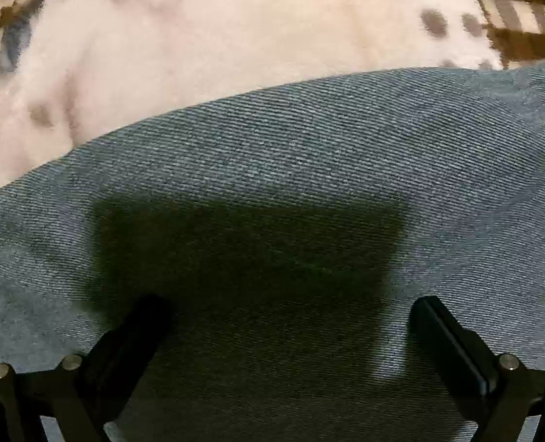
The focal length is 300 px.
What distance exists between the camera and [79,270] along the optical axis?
0.096 m

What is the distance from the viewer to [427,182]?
8.6cm

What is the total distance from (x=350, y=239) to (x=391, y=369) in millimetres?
58

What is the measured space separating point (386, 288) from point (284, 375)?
1.95 inches

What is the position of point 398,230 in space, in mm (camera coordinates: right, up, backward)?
(41, -3, -90)

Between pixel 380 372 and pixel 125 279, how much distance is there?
10.2cm

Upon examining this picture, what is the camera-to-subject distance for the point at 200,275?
0.315 ft

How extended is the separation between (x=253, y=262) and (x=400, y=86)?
0.074 metres

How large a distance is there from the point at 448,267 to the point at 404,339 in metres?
0.032

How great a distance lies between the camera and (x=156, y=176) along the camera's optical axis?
91 millimetres

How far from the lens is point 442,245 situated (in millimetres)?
91

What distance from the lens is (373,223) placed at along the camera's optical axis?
9.0 centimetres

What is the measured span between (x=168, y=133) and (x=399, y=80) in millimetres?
77

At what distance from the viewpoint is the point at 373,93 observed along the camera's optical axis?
0.271 ft

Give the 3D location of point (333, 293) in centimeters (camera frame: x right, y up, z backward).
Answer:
(2.0, -2.4, -9.6)

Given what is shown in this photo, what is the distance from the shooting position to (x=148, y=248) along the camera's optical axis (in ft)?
0.312

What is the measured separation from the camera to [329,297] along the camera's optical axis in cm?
9.6

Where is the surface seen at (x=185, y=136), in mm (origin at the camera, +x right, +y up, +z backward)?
(-28, 26, -88)
